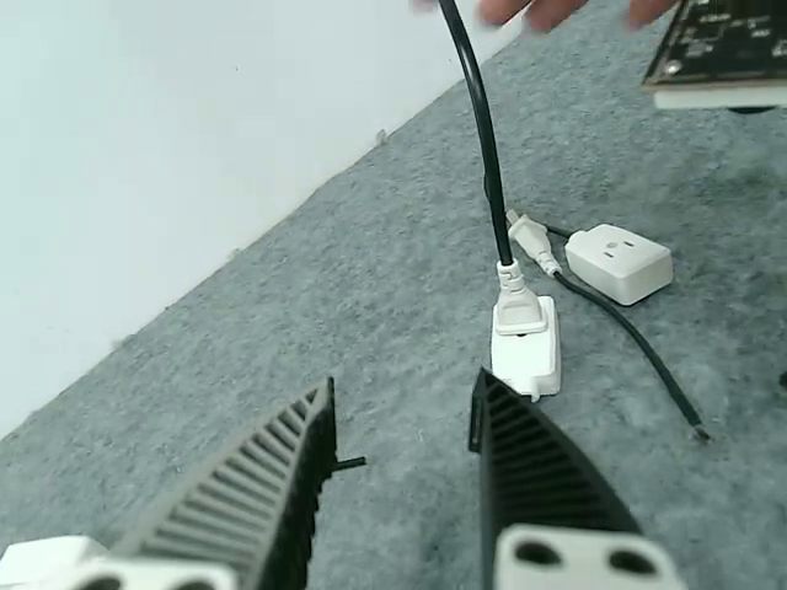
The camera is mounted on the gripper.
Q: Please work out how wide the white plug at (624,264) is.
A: Close to 0.035 metres.
